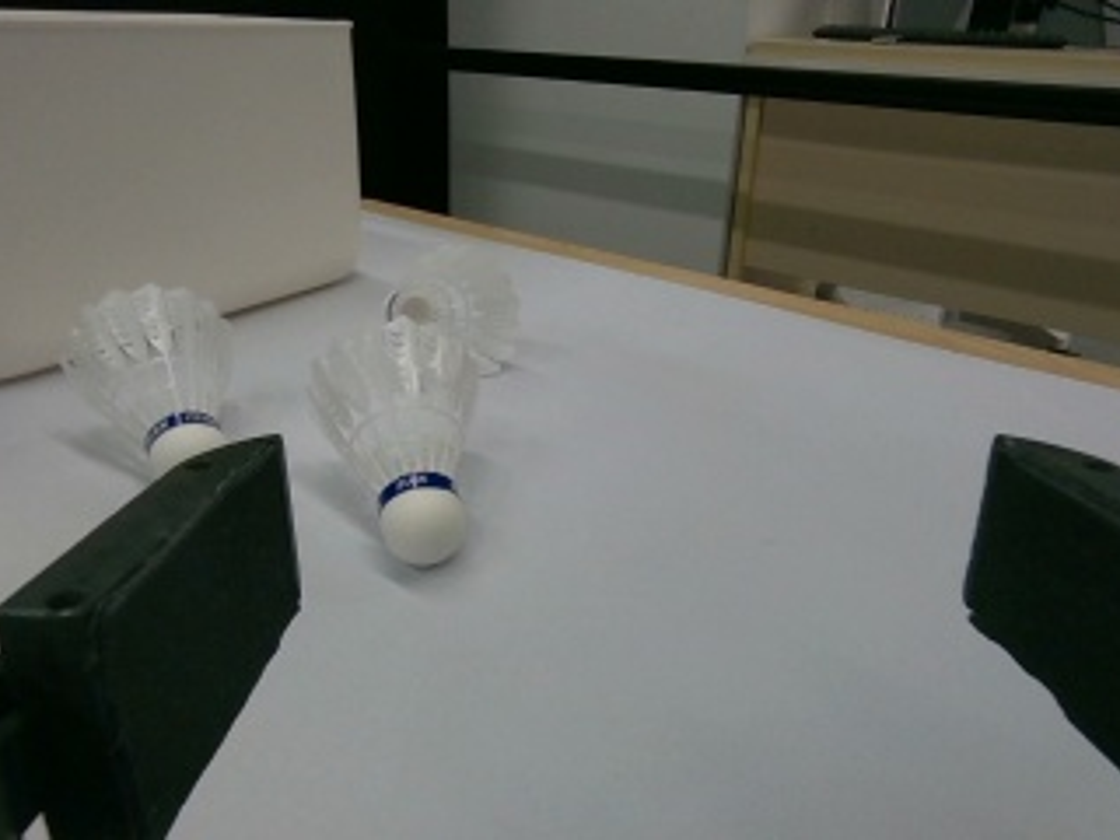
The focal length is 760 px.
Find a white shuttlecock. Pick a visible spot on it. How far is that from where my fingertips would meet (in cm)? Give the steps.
Where the fingertips would meet: pixel (622, 463), depth ~ 11.2 cm
White shuttlecock: pixel (148, 355), depth ~ 27.6 cm
Forward = object depth - fingertip depth = 27.6 - 11.2 = 16.4 cm
Right of the fingertips ~ -15.9 cm
Down from the fingertips ~ -3.0 cm
Straight-line distance = sqrt(forward**2 + right**2 + down**2) = sqrt(16.4**2 + (-15.9)**2 + (-3.0)**2) = 23.0 cm
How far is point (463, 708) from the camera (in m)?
0.189
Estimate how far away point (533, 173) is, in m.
1.725
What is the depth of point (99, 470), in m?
0.281
